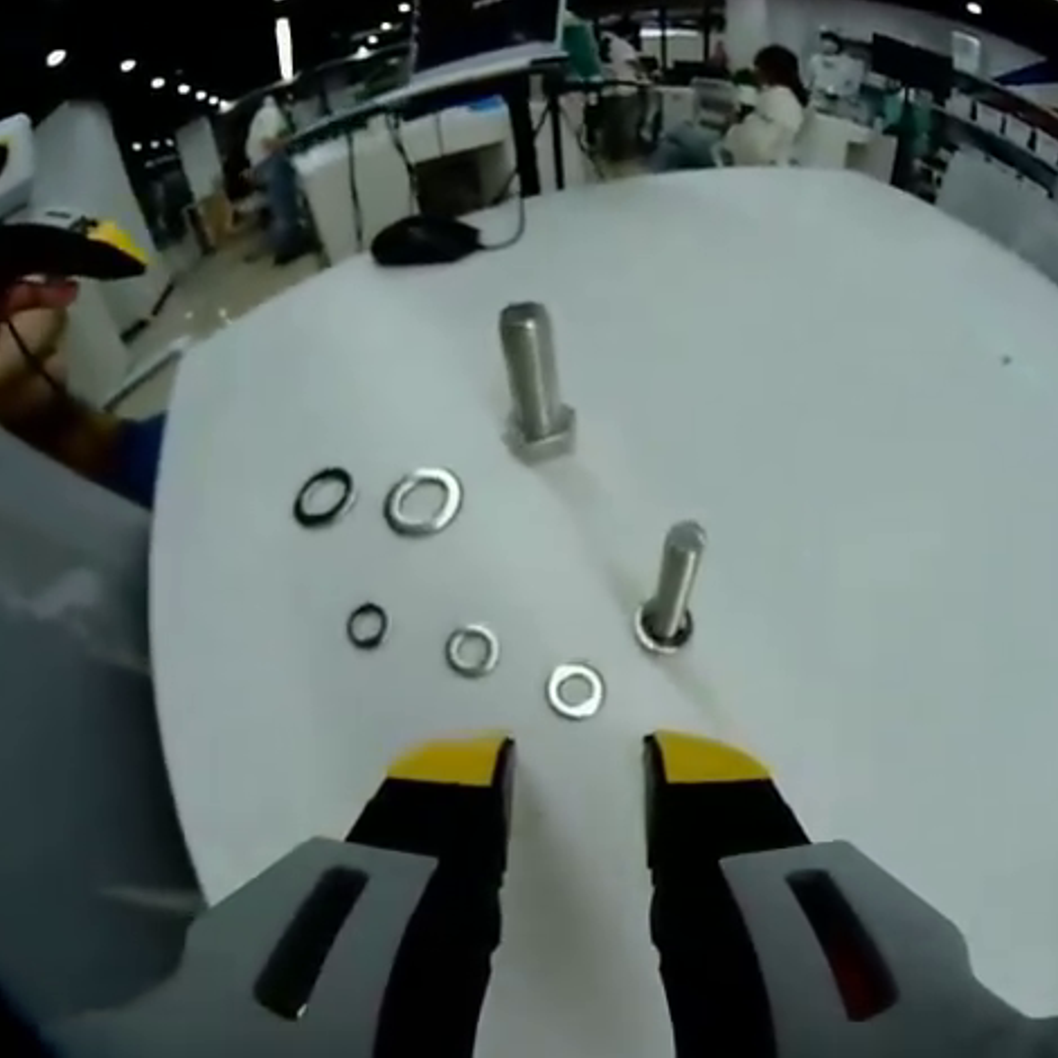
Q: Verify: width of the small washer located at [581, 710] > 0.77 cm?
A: yes
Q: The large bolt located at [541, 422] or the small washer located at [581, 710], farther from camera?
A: large bolt
